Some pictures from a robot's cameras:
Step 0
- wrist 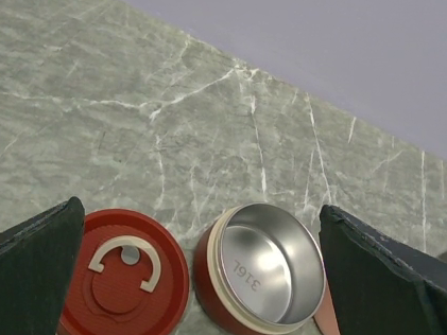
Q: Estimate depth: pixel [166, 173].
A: about 41.7 cm
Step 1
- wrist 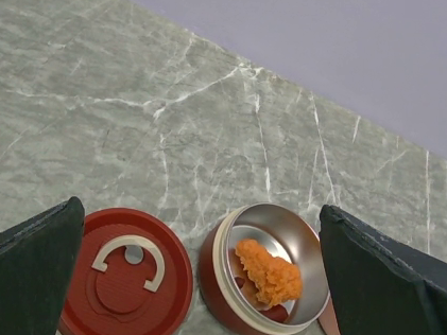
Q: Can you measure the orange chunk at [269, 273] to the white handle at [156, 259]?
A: about 10.2 cm
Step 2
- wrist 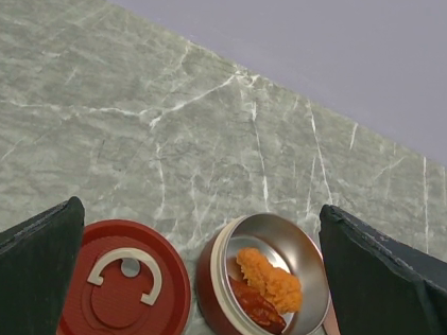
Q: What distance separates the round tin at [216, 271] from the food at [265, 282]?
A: about 5.6 cm
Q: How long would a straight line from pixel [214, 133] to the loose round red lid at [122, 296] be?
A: about 22.0 cm
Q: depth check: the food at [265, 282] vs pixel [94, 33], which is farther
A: pixel [94, 33]
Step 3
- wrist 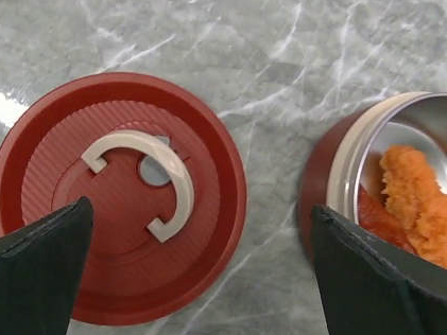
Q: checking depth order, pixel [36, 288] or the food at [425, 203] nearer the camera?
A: pixel [36, 288]
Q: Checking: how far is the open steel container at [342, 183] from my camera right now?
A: about 18.5 cm
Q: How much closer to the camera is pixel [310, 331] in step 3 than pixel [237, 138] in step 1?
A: 25.7 cm
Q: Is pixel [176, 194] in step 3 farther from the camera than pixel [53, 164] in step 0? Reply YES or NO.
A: NO
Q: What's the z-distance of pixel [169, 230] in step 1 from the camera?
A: about 36.3 cm
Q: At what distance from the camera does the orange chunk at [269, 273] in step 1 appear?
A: about 36.9 cm
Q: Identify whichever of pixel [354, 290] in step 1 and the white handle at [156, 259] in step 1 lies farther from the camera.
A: the white handle at [156, 259] in step 1
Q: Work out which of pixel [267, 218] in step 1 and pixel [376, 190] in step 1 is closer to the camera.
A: pixel [267, 218] in step 1
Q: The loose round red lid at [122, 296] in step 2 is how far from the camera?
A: about 31.6 cm
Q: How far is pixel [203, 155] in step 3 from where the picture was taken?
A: about 20.2 cm
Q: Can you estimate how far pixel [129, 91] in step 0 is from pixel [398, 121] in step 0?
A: about 43.2 cm
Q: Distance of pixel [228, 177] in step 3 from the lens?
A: about 20.1 cm
